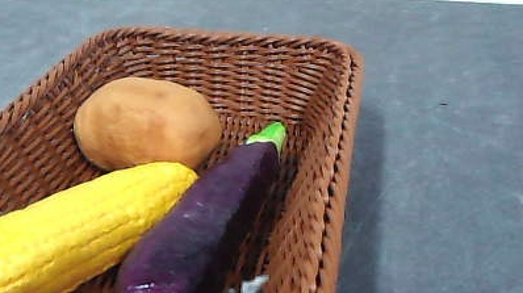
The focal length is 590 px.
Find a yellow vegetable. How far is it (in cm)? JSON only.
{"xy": [38, 250], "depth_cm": 24.9}
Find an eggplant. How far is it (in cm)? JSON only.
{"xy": [174, 272], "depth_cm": 23.5}
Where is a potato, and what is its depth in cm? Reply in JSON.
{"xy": [136, 121], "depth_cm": 32.1}
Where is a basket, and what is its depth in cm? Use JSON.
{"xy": [258, 79], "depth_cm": 42.4}
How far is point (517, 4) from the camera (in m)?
0.674
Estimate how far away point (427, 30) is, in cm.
60.7
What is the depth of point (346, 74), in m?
0.365
